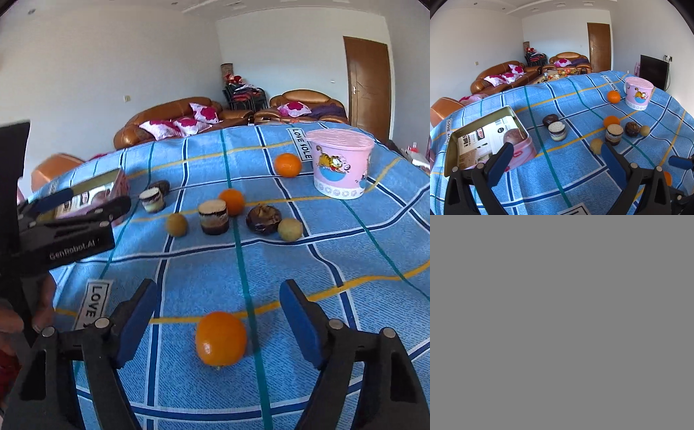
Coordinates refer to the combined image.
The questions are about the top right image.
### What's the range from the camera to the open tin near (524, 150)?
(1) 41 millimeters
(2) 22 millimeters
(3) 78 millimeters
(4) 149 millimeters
(4)

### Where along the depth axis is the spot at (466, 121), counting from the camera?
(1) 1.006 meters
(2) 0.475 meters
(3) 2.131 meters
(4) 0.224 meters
(4)

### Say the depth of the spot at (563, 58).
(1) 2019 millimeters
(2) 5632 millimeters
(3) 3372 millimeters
(3)

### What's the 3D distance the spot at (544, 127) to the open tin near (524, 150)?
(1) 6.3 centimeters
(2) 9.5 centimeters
(2)

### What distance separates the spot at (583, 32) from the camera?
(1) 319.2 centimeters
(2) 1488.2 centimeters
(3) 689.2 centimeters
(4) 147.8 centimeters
(1)

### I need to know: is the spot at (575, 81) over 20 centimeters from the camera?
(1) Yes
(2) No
(1)

